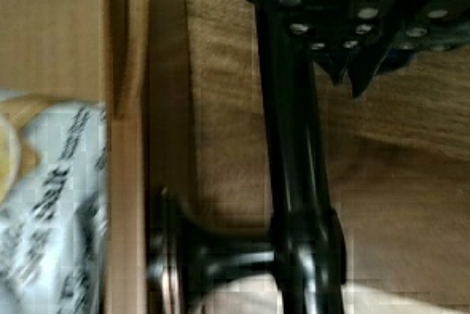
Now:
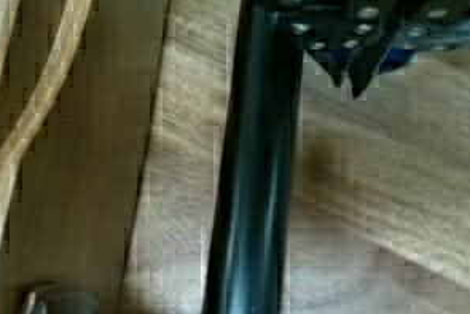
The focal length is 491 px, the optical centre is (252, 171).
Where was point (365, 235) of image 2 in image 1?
[348, 130]
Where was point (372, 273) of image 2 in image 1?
[358, 159]
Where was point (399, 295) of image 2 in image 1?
[381, 170]
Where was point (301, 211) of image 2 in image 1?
hidden
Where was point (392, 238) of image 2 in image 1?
[369, 128]
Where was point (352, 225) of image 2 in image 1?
[336, 125]
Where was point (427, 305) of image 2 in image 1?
[405, 172]
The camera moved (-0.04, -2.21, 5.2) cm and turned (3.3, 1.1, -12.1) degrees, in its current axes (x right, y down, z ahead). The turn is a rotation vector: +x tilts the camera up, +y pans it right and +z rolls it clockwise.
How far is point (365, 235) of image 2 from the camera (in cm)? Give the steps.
In image 1: (348, 130)
Lens distortion: small
Without the rotation = (348, 130) rotated by (-3.3, -1.1, 12.1) degrees = (342, 178)
Parallax in y = 178 − 235 = -57 px
Pixels from centre = 178 − 171 = 7 px
Depth = (focal length × move down − pixels from centre × move ahead) ÷ parallax = (491 × (-2.21) − 7 × 5.2) ÷ (-57) = (-1085.11 − 36.4) ÷ (-57) = -1121.51 ÷ (-57) = 19.7 cm
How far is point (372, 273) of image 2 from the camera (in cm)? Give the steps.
In image 1: (358, 159)
Lens distortion: small
Without the rotation = (358, 159) rotated by (-3.3, -1.1, 12.1) degrees = (346, 209)
Parallax in y = 209 − 273 = -64 px
Pixels from centre = 209 − 171 = 38 px
Depth = (focal length × move down − pixels from centre × move ahead) ÷ parallax = (491 × (-2.21) − 38 × 5.2) ÷ (-64) = (-1085.11 − 197.6) ÷ (-64) = -1282.71 ÷ (-64) = 20.0 cm
